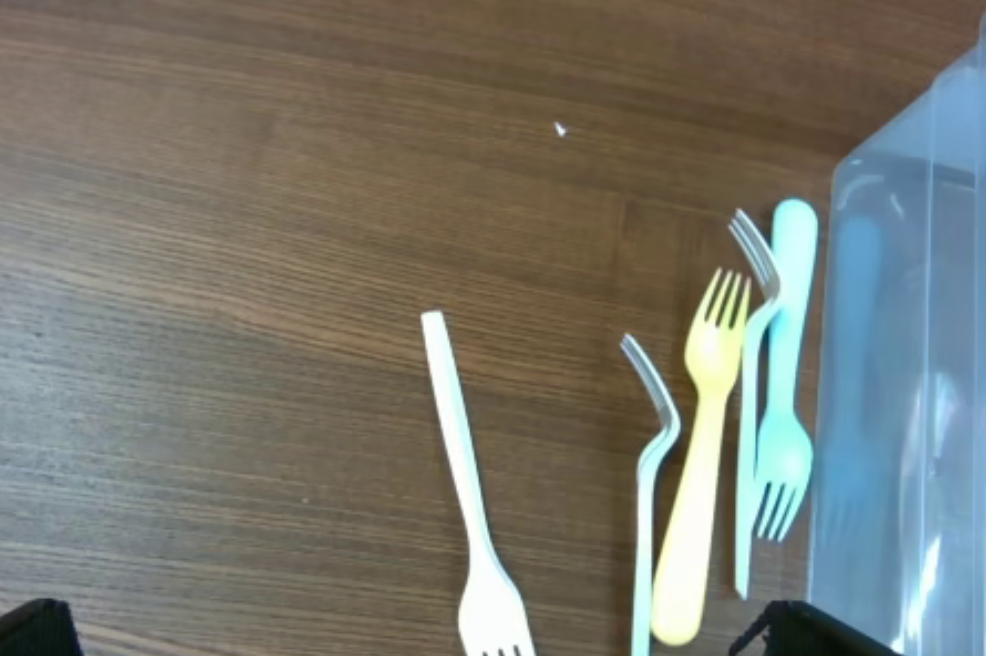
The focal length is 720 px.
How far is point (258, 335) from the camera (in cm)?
29.5
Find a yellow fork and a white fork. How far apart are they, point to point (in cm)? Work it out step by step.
Yellow fork: at (716, 333), depth ≈ 31.6 cm
White fork: at (495, 630), depth ≈ 27.8 cm
Offset across the image ≈ 15.5 cm
Depth offset = 31.6 − 27.8 = 3.8 cm
Distance = √(offset across the image² + depth offset²) = √(15.5² + 3.8²) = 16.0 cm
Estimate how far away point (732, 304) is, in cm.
32.2
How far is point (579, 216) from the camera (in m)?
0.33
